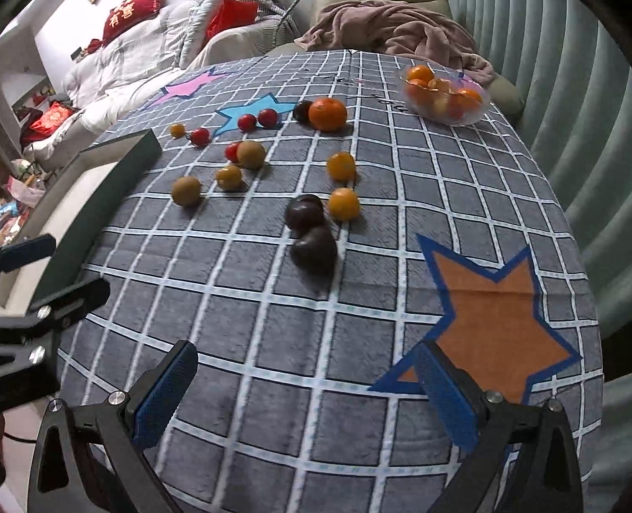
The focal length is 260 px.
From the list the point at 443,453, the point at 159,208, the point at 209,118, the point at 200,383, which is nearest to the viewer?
the point at 443,453

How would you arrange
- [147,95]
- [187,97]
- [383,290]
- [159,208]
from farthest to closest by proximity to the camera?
[147,95] → [187,97] → [159,208] → [383,290]

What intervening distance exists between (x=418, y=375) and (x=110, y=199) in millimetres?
294

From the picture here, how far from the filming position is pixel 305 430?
0.10 metres

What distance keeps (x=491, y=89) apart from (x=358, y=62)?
546 millimetres

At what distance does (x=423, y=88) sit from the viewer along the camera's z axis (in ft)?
0.74

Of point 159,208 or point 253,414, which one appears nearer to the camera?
point 253,414

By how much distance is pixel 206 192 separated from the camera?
0.671ft

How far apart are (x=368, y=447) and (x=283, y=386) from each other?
0.05 metres

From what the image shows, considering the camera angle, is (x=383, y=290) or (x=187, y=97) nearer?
(x=383, y=290)

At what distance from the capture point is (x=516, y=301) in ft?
0.43

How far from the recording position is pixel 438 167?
20.7 centimetres

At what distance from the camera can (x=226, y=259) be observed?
0.16 metres

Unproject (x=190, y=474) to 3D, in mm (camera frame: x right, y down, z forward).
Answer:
(-66, 115, 87)

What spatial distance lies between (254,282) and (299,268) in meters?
0.03

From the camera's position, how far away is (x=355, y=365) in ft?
0.40

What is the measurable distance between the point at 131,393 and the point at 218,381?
2.54 inches

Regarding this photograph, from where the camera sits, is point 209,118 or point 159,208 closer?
point 159,208

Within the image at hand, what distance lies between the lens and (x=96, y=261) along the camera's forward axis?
0.564ft

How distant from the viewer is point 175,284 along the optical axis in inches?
6.06

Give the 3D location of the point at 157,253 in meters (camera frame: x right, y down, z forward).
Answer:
(-0.120, -0.004, 0.170)

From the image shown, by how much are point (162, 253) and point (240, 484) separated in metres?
0.16

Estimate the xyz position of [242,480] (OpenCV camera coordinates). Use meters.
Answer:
(-0.035, 0.110, 0.087)
